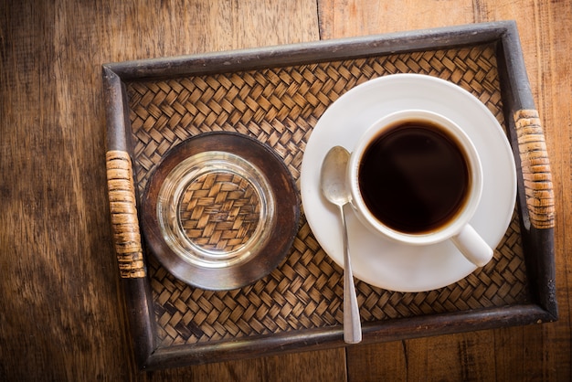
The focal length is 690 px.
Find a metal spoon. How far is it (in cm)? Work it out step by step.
Position in the image: (340, 199)
Edge pixels: (333, 148), (354, 342)
Size in the image = √((354 − 333)² + (342 − 148)²) = 195 px
Physical size ≈ 12.9 cm
Distance from the camera = focal length × physical size ÷ size in the image = 690 × 12.9 ÷ 195 = 45.6 cm
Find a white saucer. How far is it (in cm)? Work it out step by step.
Position in the image: (377, 248)
Edge pixels: (392, 290), (423, 76)
Size in the image = √((423 − 392)² + (290 − 76)²) = 216 px
Physical size ≈ 14.4 cm
Distance from the camera = focal length × physical size ÷ size in the image = 690 × 14.4 ÷ 216 = 46.0 cm
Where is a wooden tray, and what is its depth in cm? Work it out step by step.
Position in the image: (286, 128)
Edge pixels: (111, 205), (549, 179)
Size in the image = √((549 − 111)² + (205 − 179)²) = 439 px
Physical size ≈ 31.2 cm
Distance from the camera = focal length × physical size ÷ size in the image = 690 × 31.2 ÷ 439 = 49.0 cm
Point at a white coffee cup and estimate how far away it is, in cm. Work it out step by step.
Position in the image: (426, 190)
Edge pixels: (371, 126), (484, 263)
Size in the image = √((484 − 371)² + (263 − 126)²) = 178 px
Physical size ≈ 11.7 cm
Distance from the camera = focal length × physical size ÷ size in the image = 690 × 11.7 ÷ 178 = 45.4 cm
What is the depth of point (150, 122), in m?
0.495
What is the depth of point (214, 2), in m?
0.523
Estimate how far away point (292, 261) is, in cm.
49.6
